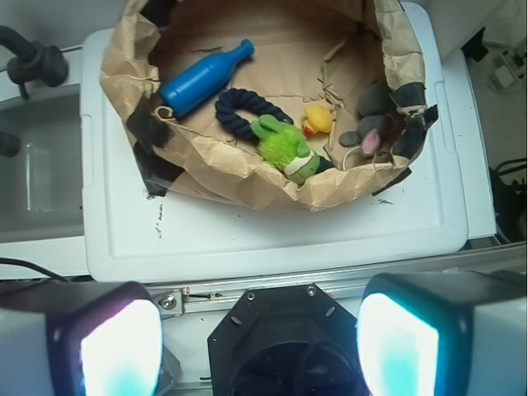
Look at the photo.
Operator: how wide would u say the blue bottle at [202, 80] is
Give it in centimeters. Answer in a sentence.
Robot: The true width of the blue bottle at [202, 80] is 3.6 cm.
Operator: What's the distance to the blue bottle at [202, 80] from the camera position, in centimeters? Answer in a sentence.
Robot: Looking through the camera, the blue bottle at [202, 80] is about 28.2 cm away.
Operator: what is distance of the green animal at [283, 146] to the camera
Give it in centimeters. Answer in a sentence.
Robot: The distance from the camera to the green animal at [283, 146] is 25.3 cm.
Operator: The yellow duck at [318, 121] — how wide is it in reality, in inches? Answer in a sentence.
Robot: Measured across, the yellow duck at [318, 121] comes to 1.1 in.
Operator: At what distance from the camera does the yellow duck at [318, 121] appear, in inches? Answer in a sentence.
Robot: Looking through the camera, the yellow duck at [318, 121] is about 11.0 in away.
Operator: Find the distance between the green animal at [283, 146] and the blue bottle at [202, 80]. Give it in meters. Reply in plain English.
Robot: Straight-line distance, the green animal at [283, 146] to the blue bottle at [202, 80]: 0.115 m.
